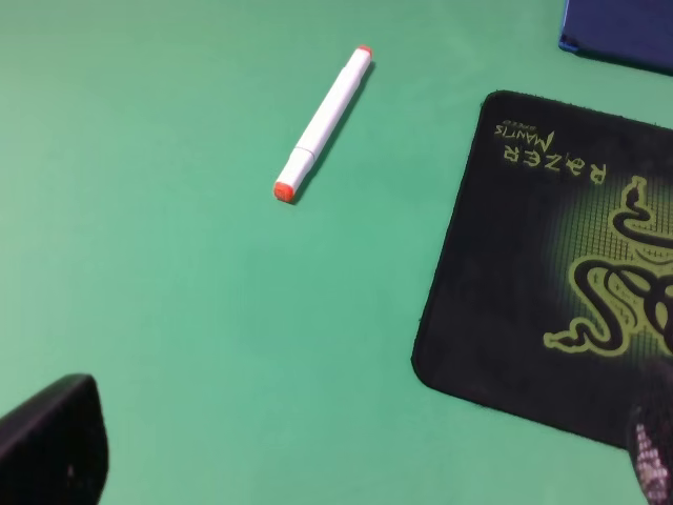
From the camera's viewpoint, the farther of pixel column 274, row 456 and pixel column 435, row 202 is pixel column 435, row 202.
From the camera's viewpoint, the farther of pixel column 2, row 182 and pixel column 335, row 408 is pixel column 2, row 182.
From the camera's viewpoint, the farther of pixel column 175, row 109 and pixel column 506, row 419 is pixel column 175, row 109.
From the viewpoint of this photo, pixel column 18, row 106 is 18.4in away.
